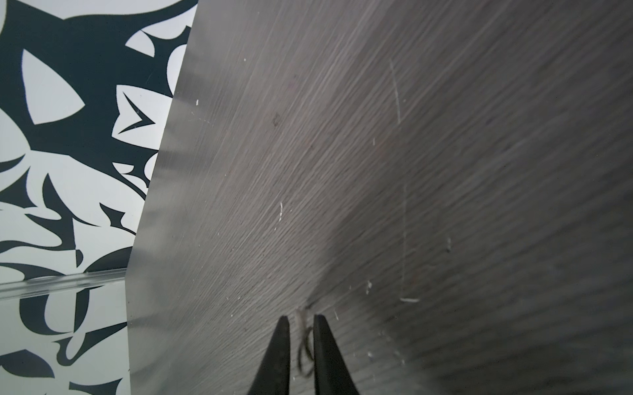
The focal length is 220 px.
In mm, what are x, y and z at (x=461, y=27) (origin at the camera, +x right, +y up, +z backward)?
(51, 57, -84)

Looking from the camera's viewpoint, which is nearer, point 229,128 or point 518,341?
point 518,341

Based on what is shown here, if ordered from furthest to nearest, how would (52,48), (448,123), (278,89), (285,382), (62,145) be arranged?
1. (62,145)
2. (52,48)
3. (278,89)
4. (448,123)
5. (285,382)

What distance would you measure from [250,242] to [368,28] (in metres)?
0.150

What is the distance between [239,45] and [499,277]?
0.238 m

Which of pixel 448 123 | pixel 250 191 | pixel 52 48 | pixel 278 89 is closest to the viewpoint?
pixel 448 123

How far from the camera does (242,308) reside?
179 mm

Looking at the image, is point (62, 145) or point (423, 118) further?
point (62, 145)

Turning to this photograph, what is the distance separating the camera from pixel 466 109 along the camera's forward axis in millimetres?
82

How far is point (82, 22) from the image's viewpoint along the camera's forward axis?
0.284 meters

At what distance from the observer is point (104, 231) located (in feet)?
1.860

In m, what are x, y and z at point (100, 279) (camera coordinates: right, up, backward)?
(-0.710, -0.251, -0.678)

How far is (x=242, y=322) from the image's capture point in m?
0.177

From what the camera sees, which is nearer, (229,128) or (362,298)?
(362,298)

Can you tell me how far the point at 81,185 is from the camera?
447 mm

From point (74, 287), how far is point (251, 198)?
34.89 inches

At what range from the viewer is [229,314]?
0.193 m

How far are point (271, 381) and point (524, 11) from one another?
12.7cm

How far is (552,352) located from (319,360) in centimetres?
6.7

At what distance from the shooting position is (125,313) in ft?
2.250

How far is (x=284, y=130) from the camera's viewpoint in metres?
0.151

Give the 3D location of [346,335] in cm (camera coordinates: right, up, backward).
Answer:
(1.4, -6.4, -11.0)

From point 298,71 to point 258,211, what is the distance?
9.6 centimetres
